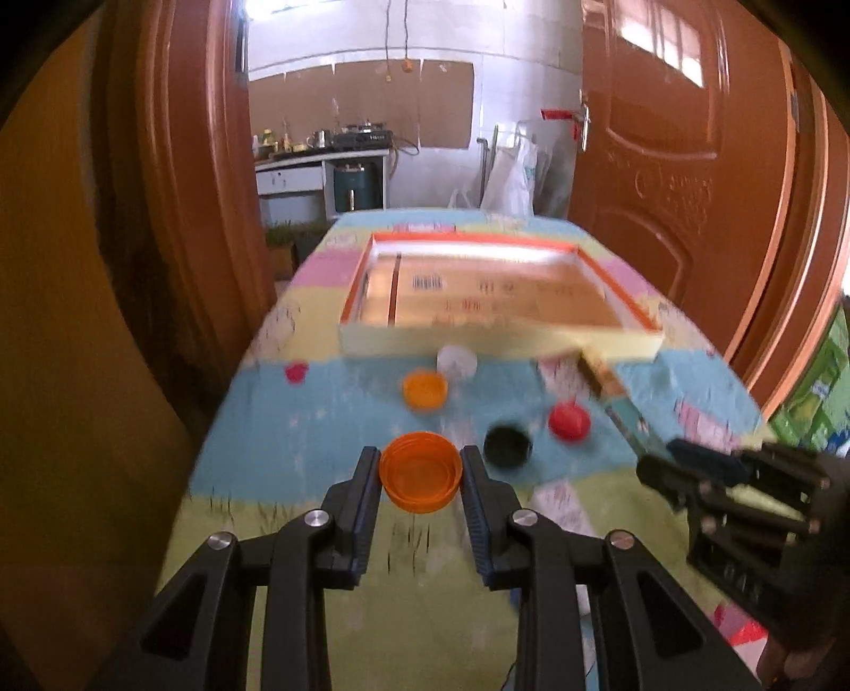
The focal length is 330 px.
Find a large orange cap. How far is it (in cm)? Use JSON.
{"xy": [420, 471], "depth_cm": 11.0}
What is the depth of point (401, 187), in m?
1.891
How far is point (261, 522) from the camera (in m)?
0.151
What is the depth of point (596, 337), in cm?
25.0
